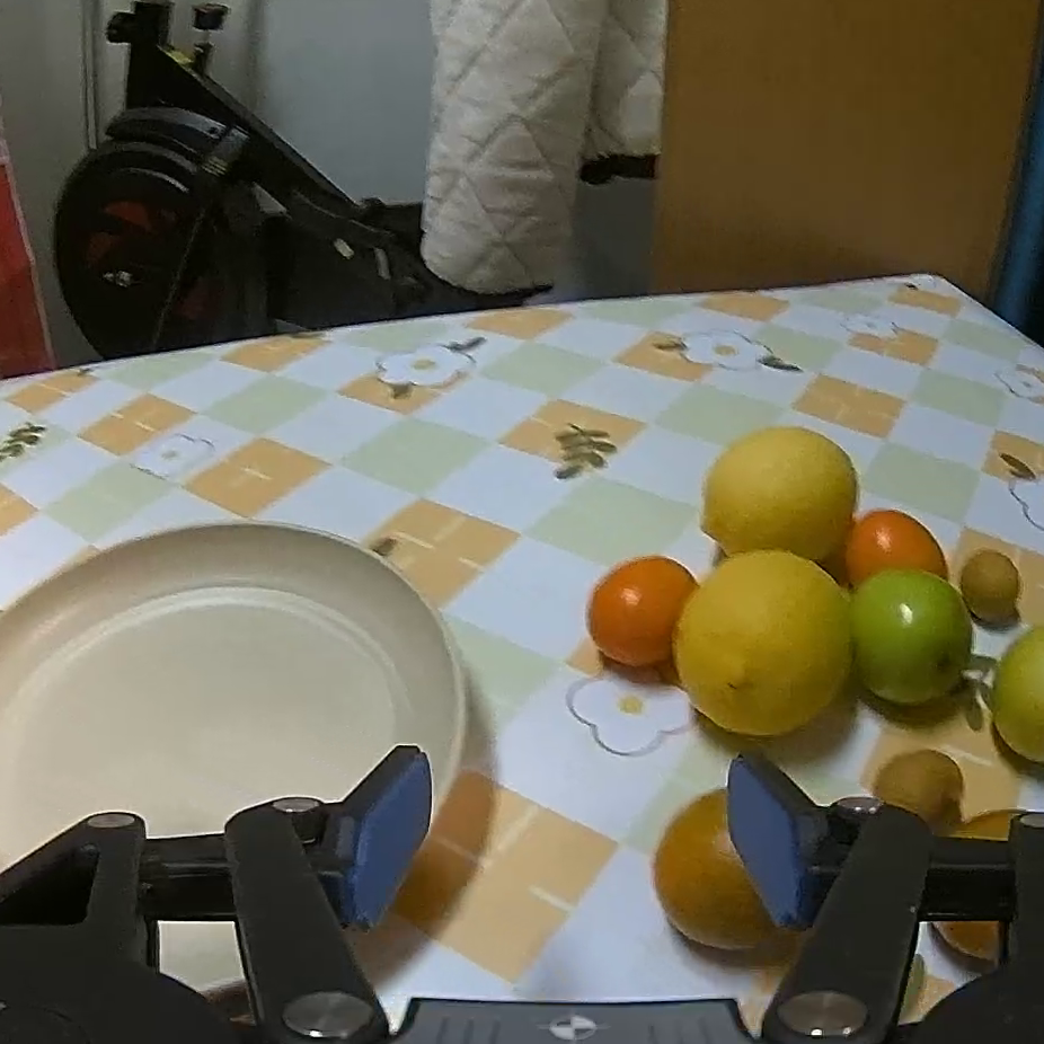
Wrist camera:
Which side of the image, right or left, is nearer to the beige plate at pixel (188, 677)?
[A] right
[B] left
[B] left
Which side edge, right or left, would the beige plate at pixel (188, 677) leave the frame through if it took the longest horizontal path out?
[A] right
[B] left
[A] right
